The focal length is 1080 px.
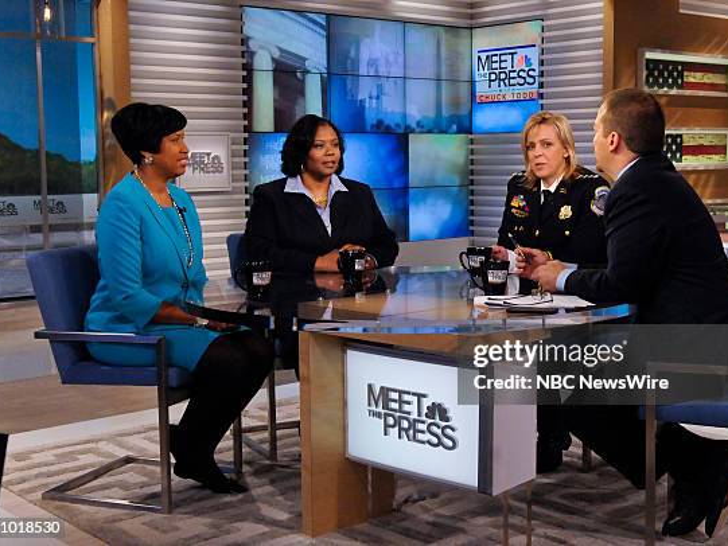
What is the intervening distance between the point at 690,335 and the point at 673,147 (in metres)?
6.70

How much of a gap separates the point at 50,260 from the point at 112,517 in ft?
2.78

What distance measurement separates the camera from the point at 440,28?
10028mm

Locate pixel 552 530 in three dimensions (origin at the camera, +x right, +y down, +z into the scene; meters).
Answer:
(0.56, 0.77, 3.23)

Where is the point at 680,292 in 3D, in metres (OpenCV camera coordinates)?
(0.86, 0.05, 2.93)

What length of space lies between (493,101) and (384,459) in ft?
24.3

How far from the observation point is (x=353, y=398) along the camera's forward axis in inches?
126

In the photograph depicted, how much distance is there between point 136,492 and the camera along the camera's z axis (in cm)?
374

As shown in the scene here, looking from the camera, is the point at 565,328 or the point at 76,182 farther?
the point at 76,182

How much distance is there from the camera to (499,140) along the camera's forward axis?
1017 cm

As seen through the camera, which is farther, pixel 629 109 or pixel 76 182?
pixel 76 182

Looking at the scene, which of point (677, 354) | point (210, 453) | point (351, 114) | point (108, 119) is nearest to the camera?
point (677, 354)

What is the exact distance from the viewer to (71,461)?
4165 mm

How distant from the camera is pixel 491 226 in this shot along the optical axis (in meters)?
10.2

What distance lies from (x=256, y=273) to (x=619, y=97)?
120 centimetres

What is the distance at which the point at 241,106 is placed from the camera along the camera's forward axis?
27.8 ft

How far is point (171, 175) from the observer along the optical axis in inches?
151

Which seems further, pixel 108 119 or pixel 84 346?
pixel 108 119

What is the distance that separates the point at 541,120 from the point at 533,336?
1067 millimetres

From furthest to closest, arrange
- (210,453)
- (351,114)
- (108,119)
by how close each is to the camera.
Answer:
(351,114) > (108,119) > (210,453)

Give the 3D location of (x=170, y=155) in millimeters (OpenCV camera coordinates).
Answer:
(-670, -407, 3765)

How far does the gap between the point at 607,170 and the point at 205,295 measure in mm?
1336

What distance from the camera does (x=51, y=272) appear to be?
3517 millimetres
